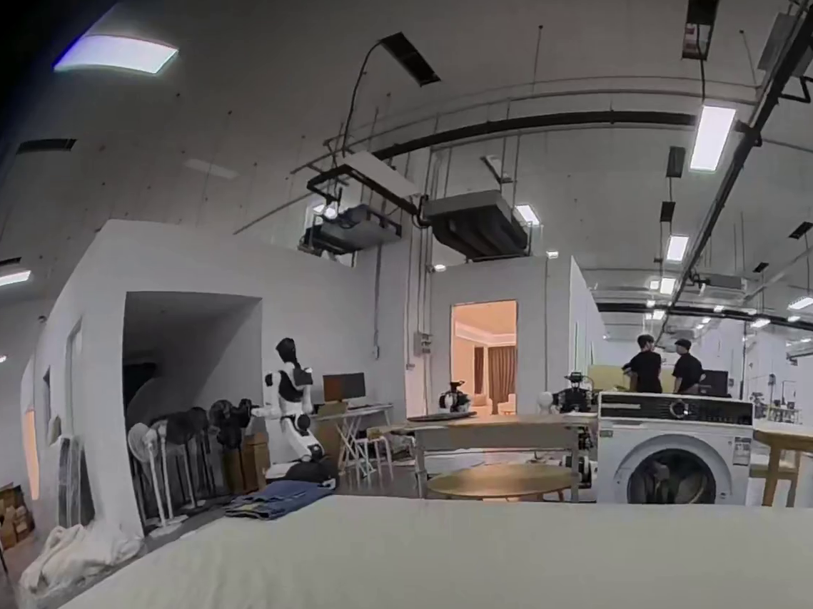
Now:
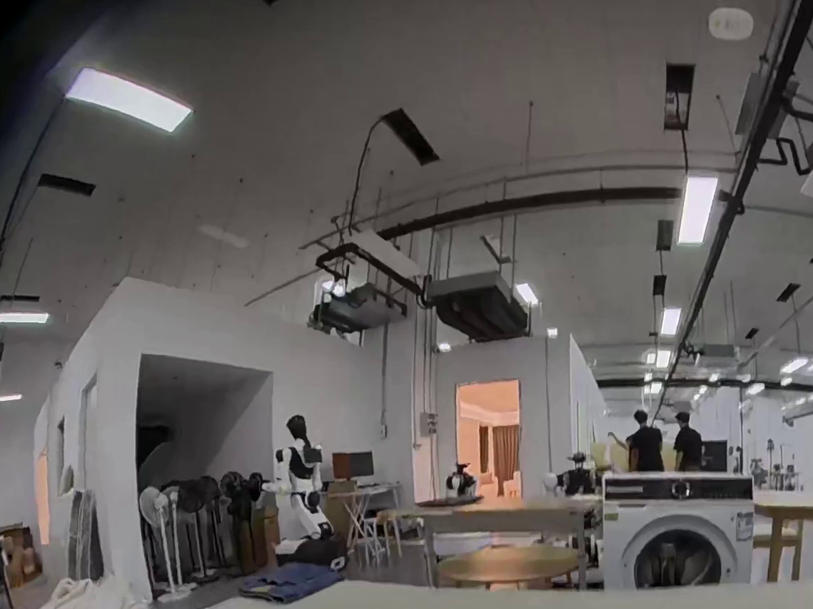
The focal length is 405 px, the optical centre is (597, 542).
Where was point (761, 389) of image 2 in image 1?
[767, 323]
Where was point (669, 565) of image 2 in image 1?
[662, 487]
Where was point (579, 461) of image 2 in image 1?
[576, 381]
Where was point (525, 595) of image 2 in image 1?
[516, 511]
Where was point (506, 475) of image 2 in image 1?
[500, 396]
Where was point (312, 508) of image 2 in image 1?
[302, 431]
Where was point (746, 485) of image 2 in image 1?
[746, 410]
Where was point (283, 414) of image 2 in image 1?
[273, 338]
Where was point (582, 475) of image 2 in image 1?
[579, 394]
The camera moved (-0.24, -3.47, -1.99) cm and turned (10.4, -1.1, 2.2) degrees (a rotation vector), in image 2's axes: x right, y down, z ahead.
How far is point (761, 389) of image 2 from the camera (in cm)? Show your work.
Same point in image 1: (767, 323)
Lens distortion: too large to triangulate
Depth by eye ≈ 759.4 cm
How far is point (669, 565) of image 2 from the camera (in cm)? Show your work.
Same point in image 1: (662, 487)
Lens distortion: small
Without the rotation = (662, 487) rotated by (-10.4, 1.1, -2.2) degrees = (669, 558)
Shift in y = 558 - 565 = -7 px, too small to triangulate
Depth by eye ≈ 159.0 cm
